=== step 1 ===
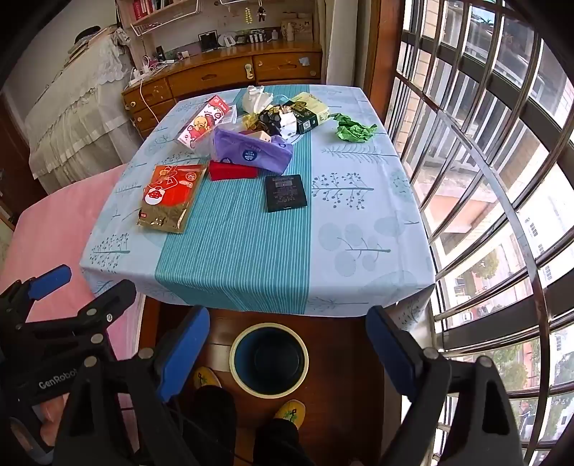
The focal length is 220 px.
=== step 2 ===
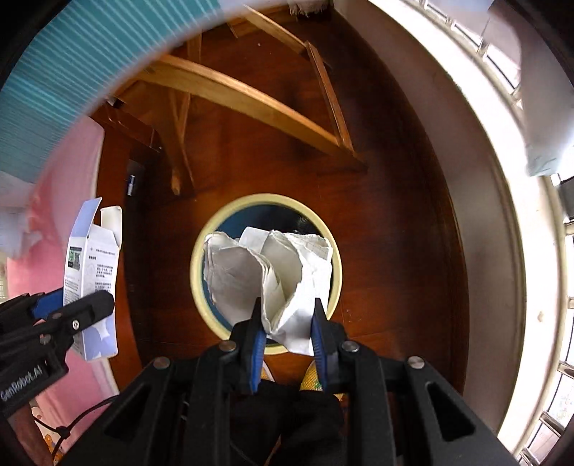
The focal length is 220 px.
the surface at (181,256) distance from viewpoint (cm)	58.1
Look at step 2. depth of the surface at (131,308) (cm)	61.8
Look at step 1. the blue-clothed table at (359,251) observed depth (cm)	26.1
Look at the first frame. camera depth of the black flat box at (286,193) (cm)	30.1
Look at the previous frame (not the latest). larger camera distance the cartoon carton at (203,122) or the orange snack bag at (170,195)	cartoon carton
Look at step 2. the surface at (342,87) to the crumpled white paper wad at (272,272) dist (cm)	63.4
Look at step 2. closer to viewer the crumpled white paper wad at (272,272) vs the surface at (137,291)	crumpled white paper wad at (272,272)
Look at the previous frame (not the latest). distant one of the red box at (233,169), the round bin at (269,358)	round bin
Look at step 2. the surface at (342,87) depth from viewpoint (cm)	50.2
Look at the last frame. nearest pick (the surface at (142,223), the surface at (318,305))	surface at (318,305)
